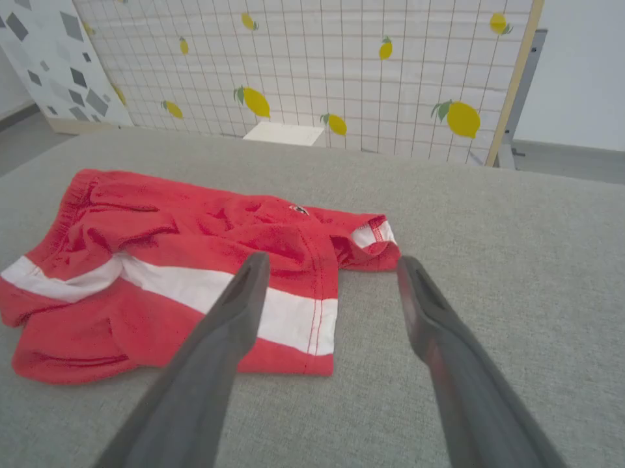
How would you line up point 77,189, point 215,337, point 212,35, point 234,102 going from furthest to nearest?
point 234,102, point 212,35, point 77,189, point 215,337

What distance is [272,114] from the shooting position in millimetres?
985

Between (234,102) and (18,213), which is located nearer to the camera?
(18,213)

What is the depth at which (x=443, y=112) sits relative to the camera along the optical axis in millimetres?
784

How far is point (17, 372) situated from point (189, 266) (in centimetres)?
13.0

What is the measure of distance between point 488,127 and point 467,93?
0.323ft

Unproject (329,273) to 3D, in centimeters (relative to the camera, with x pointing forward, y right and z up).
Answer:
(23.6, 1.2, -2.9)

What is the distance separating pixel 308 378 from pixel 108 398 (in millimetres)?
133

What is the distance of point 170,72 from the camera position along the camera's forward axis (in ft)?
3.33

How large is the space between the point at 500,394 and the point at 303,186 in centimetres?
30.5

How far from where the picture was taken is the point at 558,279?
23.3cm

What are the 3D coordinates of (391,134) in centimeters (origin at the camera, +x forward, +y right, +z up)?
(87.7, 21.8, 27.5)

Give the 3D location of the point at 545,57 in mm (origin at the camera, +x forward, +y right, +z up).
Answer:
(732, 555, 422)

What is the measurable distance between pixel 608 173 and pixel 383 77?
0.69 meters

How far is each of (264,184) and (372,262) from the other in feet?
0.55

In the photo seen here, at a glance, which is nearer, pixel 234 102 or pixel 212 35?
pixel 212 35

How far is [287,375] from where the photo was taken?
205mm

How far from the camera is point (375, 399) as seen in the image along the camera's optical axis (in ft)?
0.62

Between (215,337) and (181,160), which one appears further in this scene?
(181,160)

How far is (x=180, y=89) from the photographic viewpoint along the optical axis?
1.05 m

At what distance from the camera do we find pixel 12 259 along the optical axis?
12.48 inches

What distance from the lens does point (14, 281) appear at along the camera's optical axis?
0.776ft

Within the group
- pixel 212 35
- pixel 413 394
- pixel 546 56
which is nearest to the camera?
pixel 413 394
